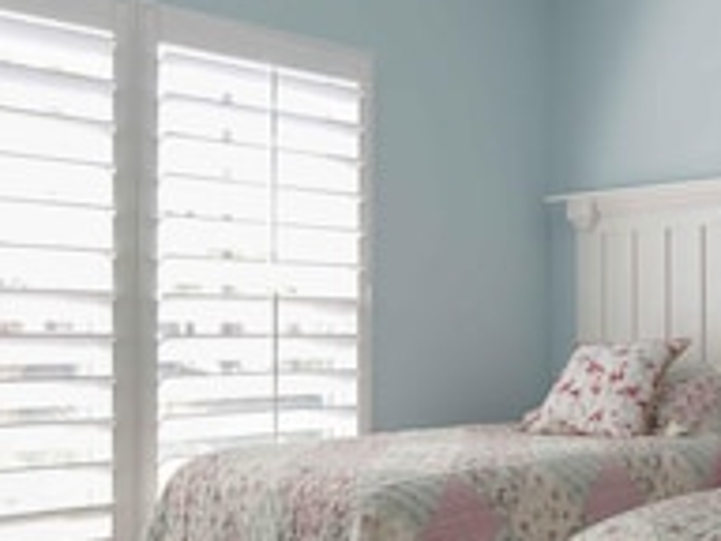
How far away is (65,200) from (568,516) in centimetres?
178

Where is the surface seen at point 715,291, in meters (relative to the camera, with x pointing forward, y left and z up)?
(4.27, -1.38, -0.08)

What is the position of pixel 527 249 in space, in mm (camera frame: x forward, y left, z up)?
(4951, -744, 87)

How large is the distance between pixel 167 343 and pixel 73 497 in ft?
1.82

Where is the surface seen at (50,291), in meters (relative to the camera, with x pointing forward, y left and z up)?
(3.63, 0.89, -0.07)

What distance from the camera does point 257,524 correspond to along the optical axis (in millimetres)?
3216

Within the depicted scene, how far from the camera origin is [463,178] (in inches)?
187

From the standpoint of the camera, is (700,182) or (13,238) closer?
(13,238)

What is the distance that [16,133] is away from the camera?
3589mm

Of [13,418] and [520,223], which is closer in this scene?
[13,418]

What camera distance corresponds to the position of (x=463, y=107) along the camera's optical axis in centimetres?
477

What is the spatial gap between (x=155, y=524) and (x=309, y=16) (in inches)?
74.6

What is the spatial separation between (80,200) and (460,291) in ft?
5.33

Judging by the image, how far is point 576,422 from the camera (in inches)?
156

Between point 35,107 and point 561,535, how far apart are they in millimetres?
1997

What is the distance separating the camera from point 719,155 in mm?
4318

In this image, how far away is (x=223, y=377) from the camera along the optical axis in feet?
13.0

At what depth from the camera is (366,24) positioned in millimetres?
4471

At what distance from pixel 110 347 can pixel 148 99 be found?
0.81 meters

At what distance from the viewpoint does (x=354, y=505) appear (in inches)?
115
